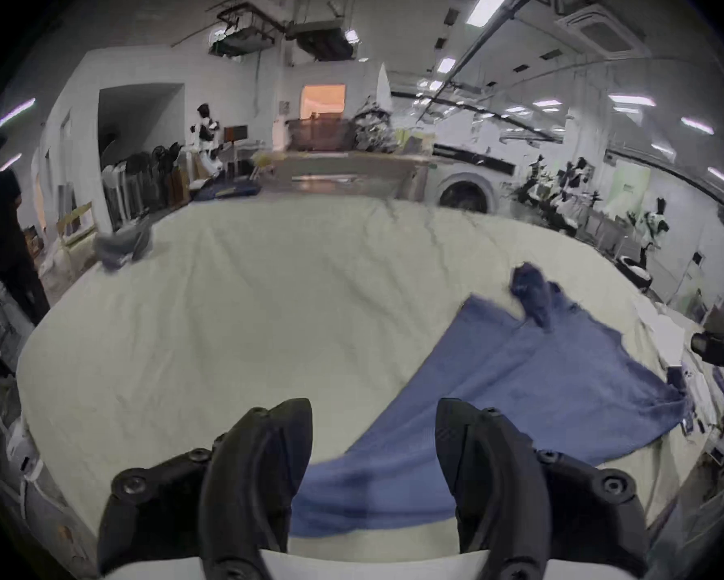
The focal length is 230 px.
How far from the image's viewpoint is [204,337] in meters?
0.27

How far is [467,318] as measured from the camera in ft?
1.11

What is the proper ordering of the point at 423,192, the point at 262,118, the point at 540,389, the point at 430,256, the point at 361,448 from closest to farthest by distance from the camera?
the point at 361,448
the point at 540,389
the point at 430,256
the point at 423,192
the point at 262,118

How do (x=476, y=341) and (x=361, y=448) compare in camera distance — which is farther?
(x=476, y=341)

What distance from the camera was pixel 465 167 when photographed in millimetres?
1220

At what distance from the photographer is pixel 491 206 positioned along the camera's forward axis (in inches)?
53.28

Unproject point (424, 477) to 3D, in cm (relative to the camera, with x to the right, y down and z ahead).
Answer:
(5.7, 17.5, 16.5)

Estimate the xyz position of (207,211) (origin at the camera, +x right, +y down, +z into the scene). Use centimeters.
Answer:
(-52.4, -26.7, 65.0)

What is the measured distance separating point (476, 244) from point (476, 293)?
0.25 metres

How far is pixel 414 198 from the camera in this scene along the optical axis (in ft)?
4.67

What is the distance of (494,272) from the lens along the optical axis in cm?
47.3

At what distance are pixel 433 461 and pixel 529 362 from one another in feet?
0.70

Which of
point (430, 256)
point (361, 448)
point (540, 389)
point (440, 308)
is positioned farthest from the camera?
point (430, 256)

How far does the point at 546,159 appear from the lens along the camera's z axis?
4.59m

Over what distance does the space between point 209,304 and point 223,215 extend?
1.443ft

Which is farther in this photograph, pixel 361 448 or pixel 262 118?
pixel 262 118

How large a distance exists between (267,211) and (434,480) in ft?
2.45

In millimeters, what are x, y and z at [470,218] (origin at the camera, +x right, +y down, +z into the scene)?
(413, -276, 800)

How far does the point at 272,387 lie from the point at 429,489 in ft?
0.63

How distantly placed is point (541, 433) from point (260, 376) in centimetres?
34.7

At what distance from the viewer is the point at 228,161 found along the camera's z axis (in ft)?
13.94

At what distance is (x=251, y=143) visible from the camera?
4408mm

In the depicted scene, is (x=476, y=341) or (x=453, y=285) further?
(x=453, y=285)
